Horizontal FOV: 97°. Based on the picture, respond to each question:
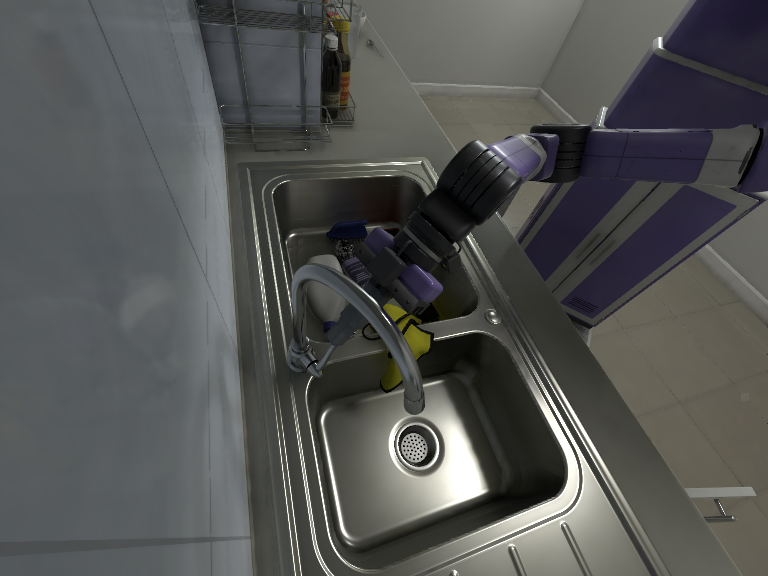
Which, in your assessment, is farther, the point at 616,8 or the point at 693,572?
the point at 616,8

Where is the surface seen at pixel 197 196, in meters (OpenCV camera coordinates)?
(-0.219, -0.107, 0.398)

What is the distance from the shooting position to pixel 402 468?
25.19 inches

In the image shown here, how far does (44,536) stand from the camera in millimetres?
97

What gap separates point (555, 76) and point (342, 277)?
3.862m

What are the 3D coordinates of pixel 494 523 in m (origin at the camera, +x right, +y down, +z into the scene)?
(0.152, 0.324, 0.467)

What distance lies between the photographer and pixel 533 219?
1.310 m

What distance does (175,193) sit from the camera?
299mm

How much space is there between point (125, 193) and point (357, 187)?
0.730m

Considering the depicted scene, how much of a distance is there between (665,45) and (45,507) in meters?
1.294

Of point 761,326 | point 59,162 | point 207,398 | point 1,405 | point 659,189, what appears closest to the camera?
point 1,405

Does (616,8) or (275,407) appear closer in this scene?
(275,407)

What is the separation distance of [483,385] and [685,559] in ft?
1.198

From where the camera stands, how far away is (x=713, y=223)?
1.033 metres

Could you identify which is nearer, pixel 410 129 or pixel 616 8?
pixel 410 129

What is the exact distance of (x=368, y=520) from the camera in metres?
0.584

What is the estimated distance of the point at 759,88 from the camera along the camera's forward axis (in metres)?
0.813

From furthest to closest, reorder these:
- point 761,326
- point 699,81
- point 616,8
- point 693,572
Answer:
point 616,8, point 761,326, point 699,81, point 693,572

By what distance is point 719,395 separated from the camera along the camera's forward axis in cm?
168.5

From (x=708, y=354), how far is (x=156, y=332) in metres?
2.512

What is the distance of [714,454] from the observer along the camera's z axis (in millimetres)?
1497

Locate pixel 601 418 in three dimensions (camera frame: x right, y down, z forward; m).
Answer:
(0.371, 0.222, 0.579)

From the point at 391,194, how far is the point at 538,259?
79.4 centimetres
